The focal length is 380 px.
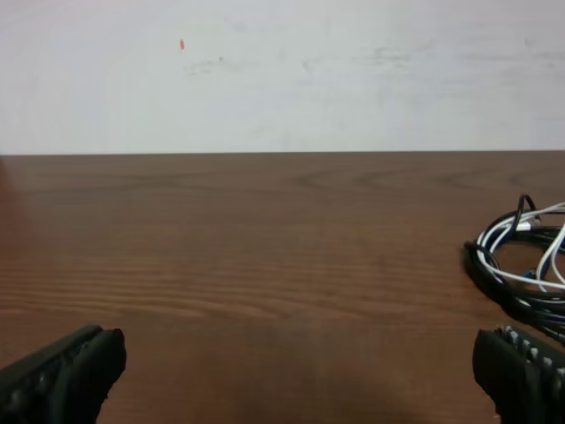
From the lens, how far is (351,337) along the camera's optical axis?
29.8 cm

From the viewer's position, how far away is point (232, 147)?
2.057 feet

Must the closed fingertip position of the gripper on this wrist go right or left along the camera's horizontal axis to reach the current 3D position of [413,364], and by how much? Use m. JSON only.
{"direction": "right", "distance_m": 0.092}

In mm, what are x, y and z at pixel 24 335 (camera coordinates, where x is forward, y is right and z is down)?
(322, -212, 101)

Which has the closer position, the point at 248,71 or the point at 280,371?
the point at 280,371

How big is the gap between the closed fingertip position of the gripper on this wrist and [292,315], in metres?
0.234

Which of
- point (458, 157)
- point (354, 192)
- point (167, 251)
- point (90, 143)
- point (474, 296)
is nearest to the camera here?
point (474, 296)

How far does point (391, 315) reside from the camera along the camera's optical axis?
31.5 cm

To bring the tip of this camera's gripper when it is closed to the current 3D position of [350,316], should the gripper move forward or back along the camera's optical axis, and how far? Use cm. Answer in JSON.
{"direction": "forward", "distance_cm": 22.2}

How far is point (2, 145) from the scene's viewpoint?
663 mm

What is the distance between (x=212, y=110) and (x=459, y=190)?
0.379 meters

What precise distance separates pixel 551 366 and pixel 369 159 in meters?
0.528

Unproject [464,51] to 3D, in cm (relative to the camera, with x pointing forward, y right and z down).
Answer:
(51.9, 25.4, -22.5)

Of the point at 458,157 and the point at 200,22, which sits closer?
the point at 200,22

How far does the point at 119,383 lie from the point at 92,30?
0.495m

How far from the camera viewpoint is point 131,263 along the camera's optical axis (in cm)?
39.5

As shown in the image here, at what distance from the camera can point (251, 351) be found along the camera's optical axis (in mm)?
294

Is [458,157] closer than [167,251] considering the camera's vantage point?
No

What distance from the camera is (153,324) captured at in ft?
1.058

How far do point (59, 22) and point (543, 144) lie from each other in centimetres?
74.3

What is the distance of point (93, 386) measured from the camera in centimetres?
8.8

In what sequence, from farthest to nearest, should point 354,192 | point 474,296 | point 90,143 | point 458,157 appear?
point 90,143
point 458,157
point 354,192
point 474,296

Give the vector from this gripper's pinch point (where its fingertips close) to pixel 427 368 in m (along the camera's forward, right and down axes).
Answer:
(0.175, 0.101, 0.079)

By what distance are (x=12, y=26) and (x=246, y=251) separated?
49.2cm

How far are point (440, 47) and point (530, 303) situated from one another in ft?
1.247

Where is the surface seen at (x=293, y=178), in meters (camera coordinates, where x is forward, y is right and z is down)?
(0.542, 0.016, -0.047)

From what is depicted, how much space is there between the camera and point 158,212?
1.578 feet
